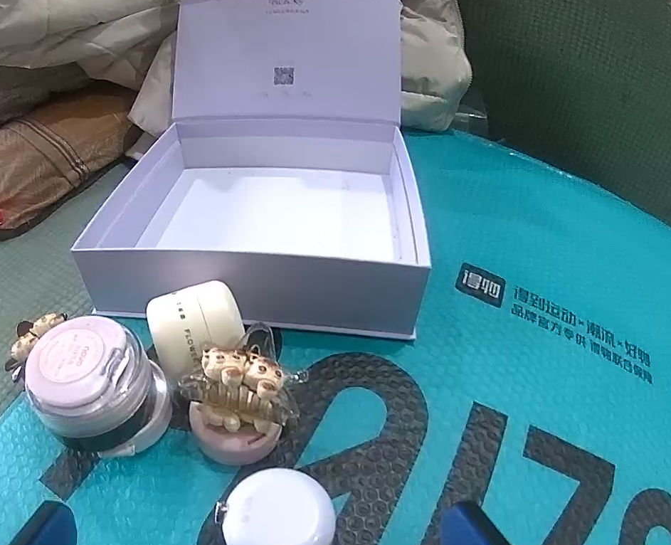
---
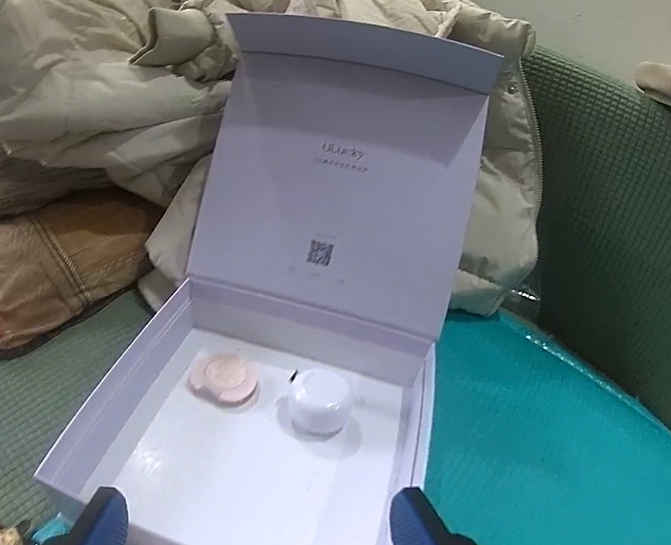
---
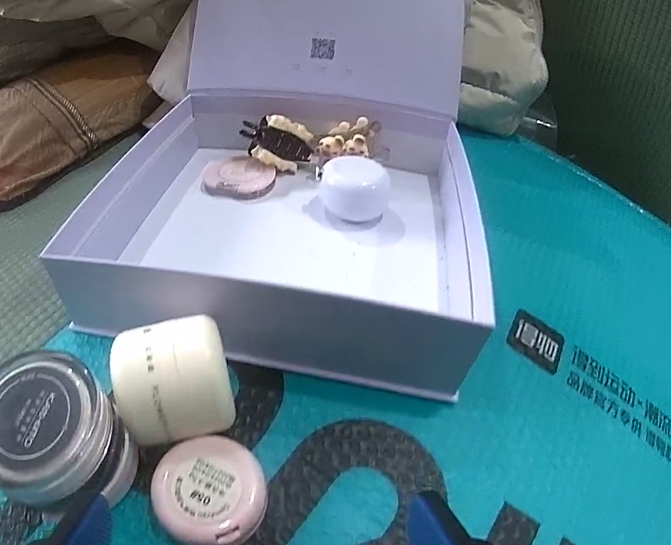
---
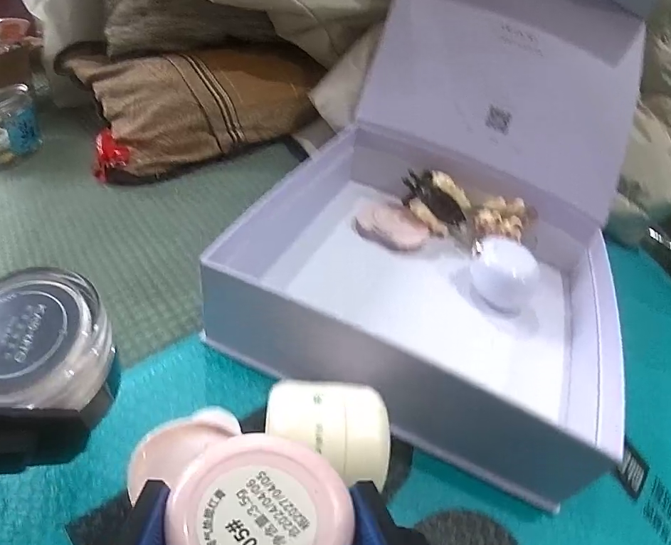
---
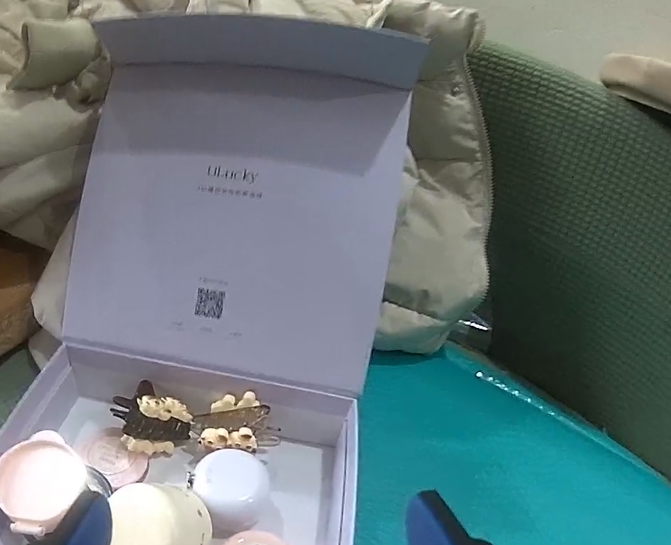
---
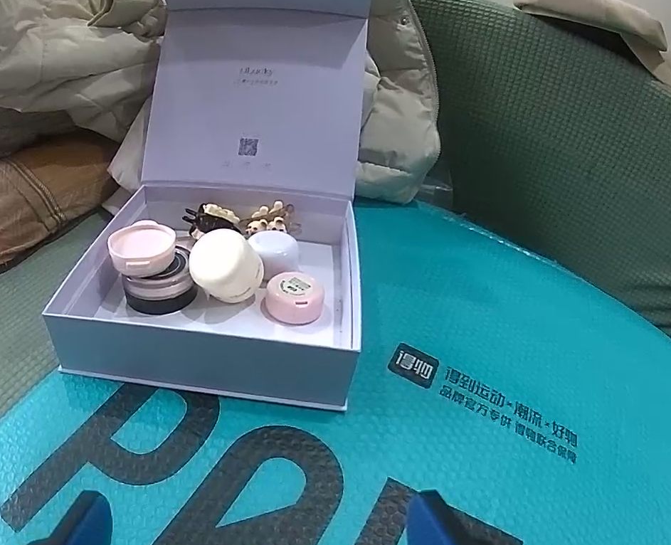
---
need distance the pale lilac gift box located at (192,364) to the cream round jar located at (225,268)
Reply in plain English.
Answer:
The vector from the pale lilac gift box located at (192,364) to the cream round jar located at (225,268) has a length of 8.3 centimeters.
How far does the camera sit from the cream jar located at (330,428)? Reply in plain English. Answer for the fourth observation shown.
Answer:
Along the camera's viewing axis, the cream jar located at (330,428) is 15.1 centimeters out.
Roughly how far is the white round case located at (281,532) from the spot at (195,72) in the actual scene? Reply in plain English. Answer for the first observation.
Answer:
The Euclidean distance from the white round case located at (281,532) to the spot at (195,72) measures 40.4 centimeters.
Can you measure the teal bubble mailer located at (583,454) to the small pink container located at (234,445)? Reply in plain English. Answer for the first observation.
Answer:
The distance of the teal bubble mailer located at (583,454) from the small pink container located at (234,445) is about 20.9 centimeters.
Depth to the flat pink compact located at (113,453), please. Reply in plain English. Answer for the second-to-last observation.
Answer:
Seen from the camera, the flat pink compact located at (113,453) lies at a depth of 24.5 centimeters.
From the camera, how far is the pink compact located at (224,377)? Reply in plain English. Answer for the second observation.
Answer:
Seen from the camera, the pink compact located at (224,377) lies at a depth of 33.0 centimeters.
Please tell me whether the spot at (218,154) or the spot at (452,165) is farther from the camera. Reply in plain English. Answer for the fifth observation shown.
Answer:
Comparing how far the spot at (218,154) and the spot at (452,165) are from the camera, the farther is the spot at (452,165).
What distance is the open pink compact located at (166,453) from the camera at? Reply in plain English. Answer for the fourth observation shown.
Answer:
The depth at the open pink compact located at (166,453) is 16.3 centimeters.
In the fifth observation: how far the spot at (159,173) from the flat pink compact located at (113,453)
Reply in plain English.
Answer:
The 3D distance between the spot at (159,173) and the flat pink compact located at (113,453) comes to 19.4 centimeters.
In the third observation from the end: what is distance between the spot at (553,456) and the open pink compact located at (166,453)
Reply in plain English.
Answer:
The actual distance between the spot at (553,456) and the open pink compact located at (166,453) is close to 17.3 centimeters.
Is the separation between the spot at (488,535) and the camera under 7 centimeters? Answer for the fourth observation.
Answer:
No.
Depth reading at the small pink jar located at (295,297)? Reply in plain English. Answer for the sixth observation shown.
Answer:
The depth of the small pink jar located at (295,297) is 34.7 centimeters.
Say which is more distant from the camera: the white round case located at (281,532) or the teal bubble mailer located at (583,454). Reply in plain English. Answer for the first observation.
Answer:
Of the white round case located at (281,532) and the teal bubble mailer located at (583,454), the camera is farther from the teal bubble mailer.
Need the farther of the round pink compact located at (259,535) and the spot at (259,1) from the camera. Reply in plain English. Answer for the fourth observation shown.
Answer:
Checking the round pink compact located at (259,535) against the spot at (259,1), the farther from the camera turns out to be the spot at (259,1).
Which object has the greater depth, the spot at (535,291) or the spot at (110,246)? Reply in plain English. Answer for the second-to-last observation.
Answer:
Of the spot at (535,291) and the spot at (110,246), the one farther from the camera is the spot at (535,291).
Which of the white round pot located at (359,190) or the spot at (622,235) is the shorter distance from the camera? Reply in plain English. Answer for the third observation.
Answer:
Of the white round pot located at (359,190) and the spot at (622,235), the one in front from the camera's view is the white round pot located at (359,190).
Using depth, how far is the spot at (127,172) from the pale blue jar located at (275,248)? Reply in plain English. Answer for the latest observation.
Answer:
The direct distance between the spot at (127,172) and the pale blue jar located at (275,248) works out to 20.2 centimeters.
